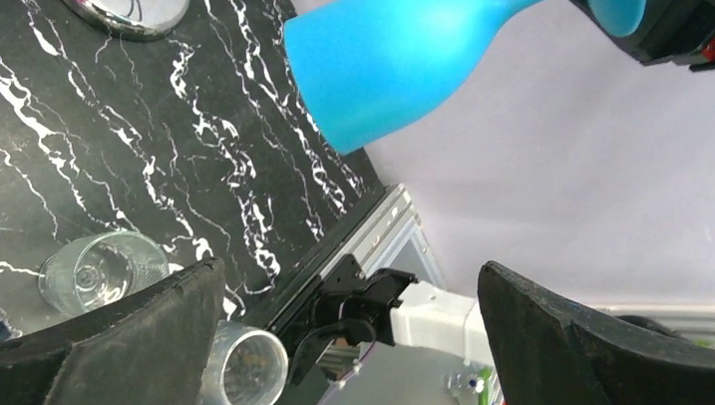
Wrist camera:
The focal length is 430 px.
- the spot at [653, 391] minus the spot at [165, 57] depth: -42 centimeters
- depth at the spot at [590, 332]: 8 centimeters
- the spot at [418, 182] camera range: 76 centimeters
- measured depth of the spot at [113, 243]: 39 centimeters
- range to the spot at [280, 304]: 55 centimeters
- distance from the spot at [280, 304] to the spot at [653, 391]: 52 centimeters
